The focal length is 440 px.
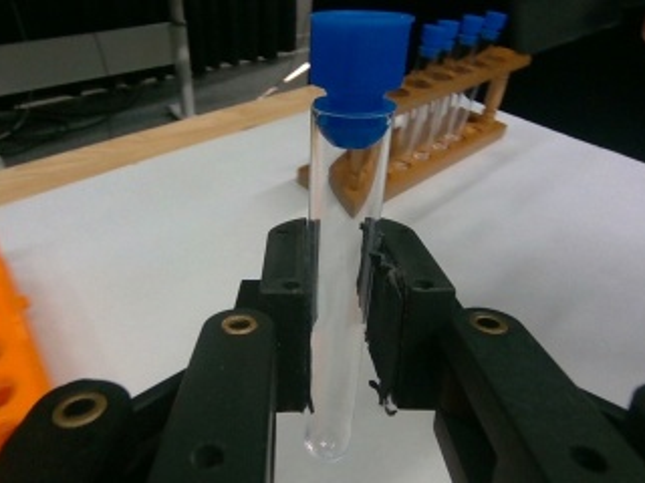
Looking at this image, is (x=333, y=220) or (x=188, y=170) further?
(x=188, y=170)

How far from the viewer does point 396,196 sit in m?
0.374

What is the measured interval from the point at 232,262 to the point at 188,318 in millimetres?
54

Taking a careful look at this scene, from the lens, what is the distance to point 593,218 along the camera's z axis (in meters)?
0.373

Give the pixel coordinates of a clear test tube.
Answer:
(337,292)

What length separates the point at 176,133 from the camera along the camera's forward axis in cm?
47.8

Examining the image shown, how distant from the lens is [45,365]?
22.1 centimetres

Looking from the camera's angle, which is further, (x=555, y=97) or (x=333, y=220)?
(x=555, y=97)

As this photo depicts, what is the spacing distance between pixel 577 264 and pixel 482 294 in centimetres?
8.8

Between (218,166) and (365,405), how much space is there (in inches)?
10.01

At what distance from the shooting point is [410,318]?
0.069 meters

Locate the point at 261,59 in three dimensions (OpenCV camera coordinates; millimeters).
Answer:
(-365, -1072, 2554)

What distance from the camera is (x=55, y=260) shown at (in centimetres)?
28.1

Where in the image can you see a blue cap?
[357,75]

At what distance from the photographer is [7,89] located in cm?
139.3

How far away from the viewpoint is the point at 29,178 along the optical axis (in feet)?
1.273

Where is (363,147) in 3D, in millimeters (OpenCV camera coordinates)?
(6, -15, 69)

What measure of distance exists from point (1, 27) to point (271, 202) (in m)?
1.729

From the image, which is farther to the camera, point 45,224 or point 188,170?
point 188,170
